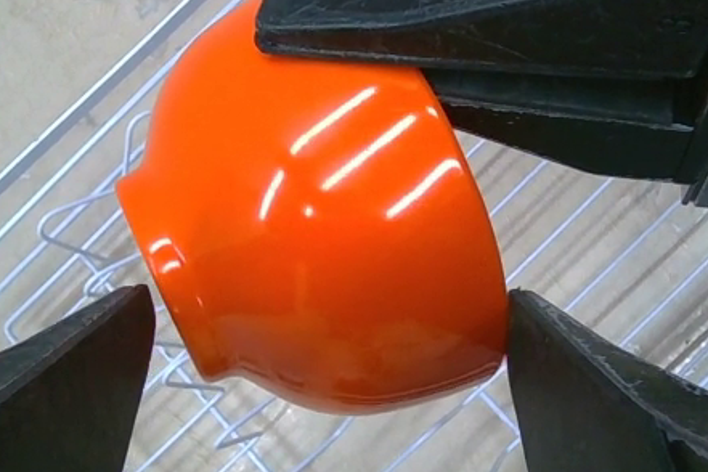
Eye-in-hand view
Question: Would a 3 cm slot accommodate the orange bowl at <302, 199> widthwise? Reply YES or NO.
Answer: NO

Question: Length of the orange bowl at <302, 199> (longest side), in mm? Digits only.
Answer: 87

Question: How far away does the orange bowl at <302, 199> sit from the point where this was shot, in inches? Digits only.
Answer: 4.9

